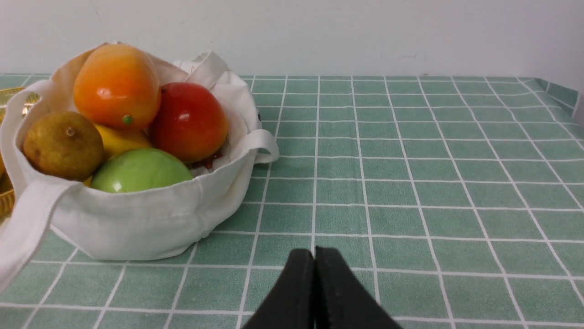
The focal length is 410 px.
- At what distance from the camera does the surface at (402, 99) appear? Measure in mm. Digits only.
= 567
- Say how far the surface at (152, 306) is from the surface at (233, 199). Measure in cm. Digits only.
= 10.0
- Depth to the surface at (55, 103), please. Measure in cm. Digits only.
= 34.0
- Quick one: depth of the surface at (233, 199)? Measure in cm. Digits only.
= 34.6
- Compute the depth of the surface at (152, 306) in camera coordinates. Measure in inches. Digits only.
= 11.8
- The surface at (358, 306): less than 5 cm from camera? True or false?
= False.
